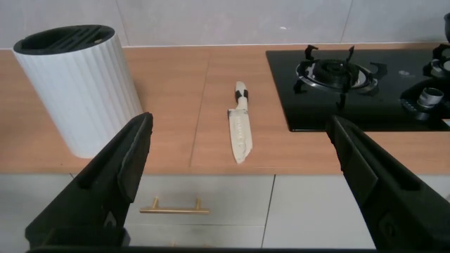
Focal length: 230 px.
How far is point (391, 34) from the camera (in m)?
0.813
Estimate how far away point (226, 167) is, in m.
0.381
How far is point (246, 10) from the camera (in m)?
0.770
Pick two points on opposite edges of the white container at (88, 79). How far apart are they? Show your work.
Actual size ≈ 14.2 cm
Edge pixels: (44, 106), (124, 59)
Size in the image = √((124 − 44)² + (106 − 59)²) = 93 px
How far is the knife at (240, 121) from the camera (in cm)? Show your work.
Actual size ≈ 3.9 cm
Edge pixels: (229, 123), (249, 121)
Size in the image = √((249 − 229)² + (123 − 121)²) = 20 px
Depth = focal length × actual size / size in the image = 230 × 3.9 / 20 = 44.9 cm
